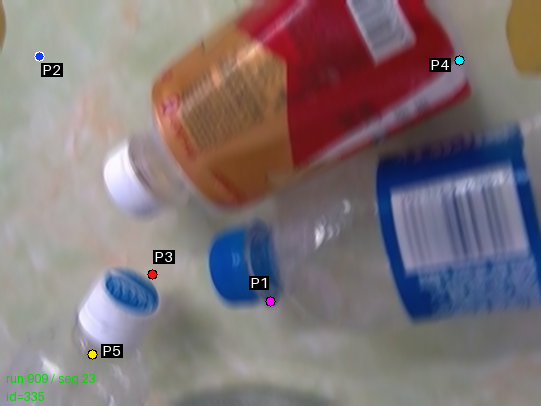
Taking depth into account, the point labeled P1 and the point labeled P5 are 8.1 cm apart.
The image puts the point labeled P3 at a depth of 24.8 cm.
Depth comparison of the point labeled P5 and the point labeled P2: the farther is the point labeled P2.
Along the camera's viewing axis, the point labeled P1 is 19.2 cm out.
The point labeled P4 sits 13.6 cm from the camera.
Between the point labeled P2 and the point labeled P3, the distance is 11.7 cm.
